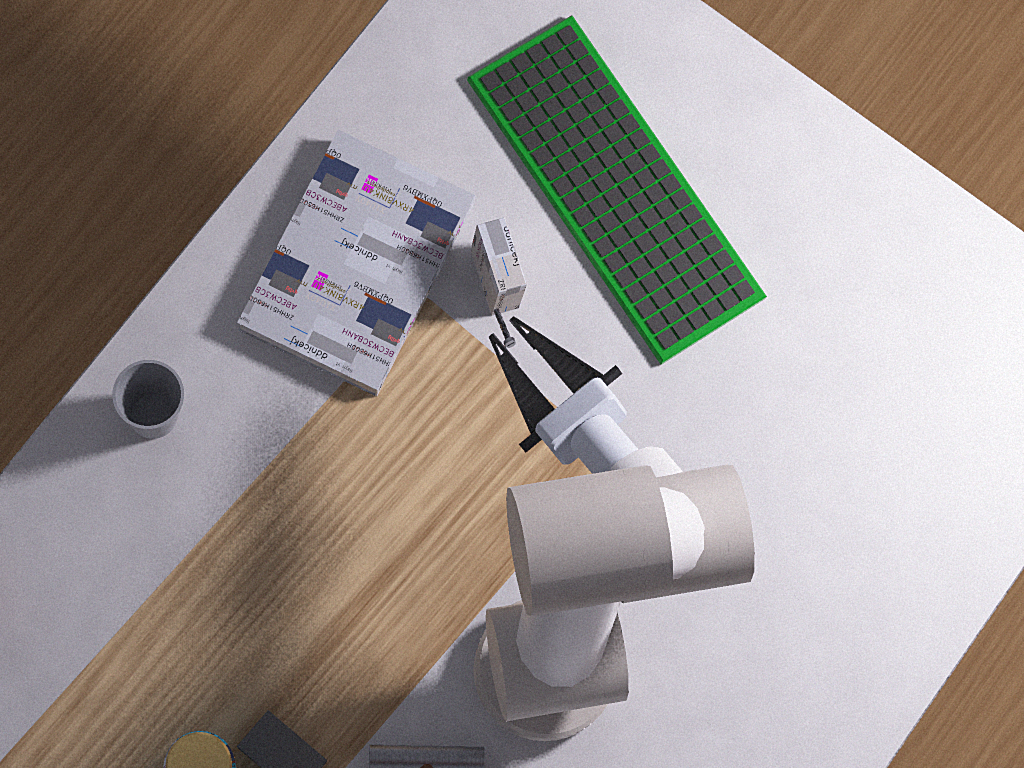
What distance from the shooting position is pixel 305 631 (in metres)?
2.450

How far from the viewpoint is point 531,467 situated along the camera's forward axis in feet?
8.224

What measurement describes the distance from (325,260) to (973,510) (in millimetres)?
698

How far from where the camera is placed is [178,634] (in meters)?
2.439

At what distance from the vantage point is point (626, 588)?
1.992m

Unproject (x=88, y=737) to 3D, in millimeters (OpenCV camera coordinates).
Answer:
(-406, 339, 2409)

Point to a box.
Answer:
[498, 266]

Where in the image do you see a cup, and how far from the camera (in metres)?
(149, 397), 2.487 metres

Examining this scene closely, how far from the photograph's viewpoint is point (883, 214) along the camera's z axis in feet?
8.532

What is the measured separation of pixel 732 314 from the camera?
8.356ft

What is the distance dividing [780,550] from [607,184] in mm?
411

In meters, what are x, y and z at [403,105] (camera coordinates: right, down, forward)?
(-0.111, -0.286, 2.584)

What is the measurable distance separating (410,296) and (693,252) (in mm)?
293

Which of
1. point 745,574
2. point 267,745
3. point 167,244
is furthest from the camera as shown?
point 167,244

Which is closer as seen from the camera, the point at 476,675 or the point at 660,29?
the point at 476,675

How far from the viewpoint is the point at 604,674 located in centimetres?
229.9

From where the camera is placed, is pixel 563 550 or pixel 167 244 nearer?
pixel 563 550

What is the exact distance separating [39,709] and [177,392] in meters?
0.331

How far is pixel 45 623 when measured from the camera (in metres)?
2.431
